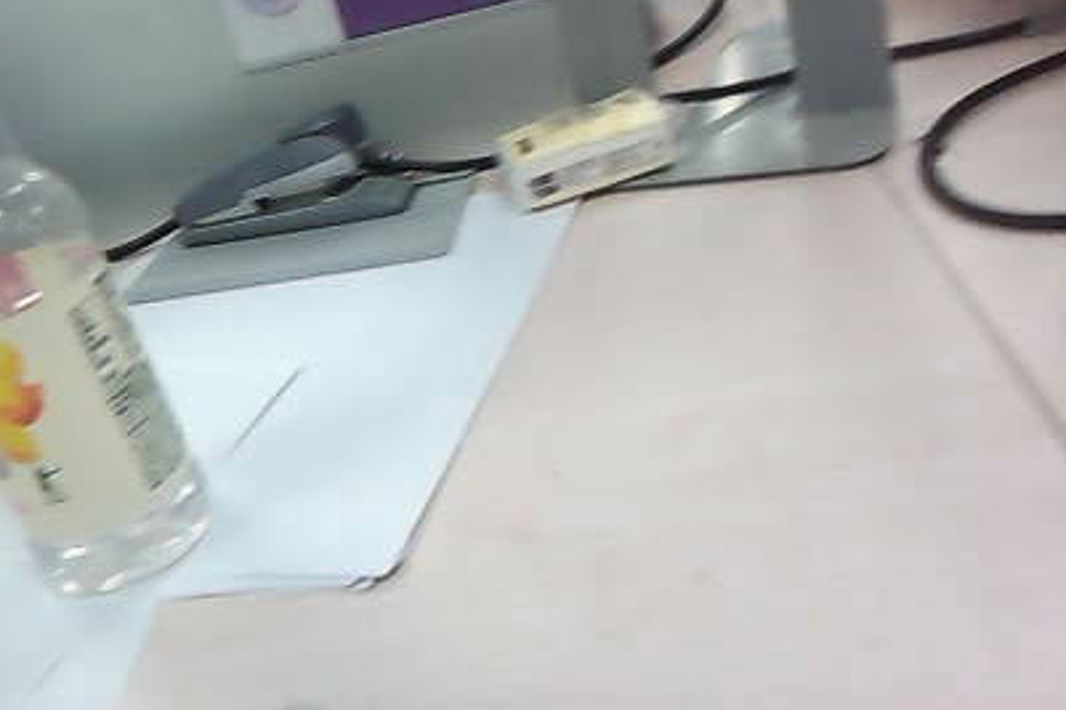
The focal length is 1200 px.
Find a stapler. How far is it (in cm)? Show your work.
Position in the image: (315, 179)
Edges: (283, 136), (300, 231)
Size in the image = sqrt((300 - 283)^2 + (231 - 136)^2) = 97 px
Actual size: about 5.1 cm
Distance from the camera = focal length * actual size / size in the image = 1200 * 5.1 / 97 = 63.1 cm
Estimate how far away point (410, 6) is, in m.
0.64
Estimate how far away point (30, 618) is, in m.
0.42
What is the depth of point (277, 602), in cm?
38.7
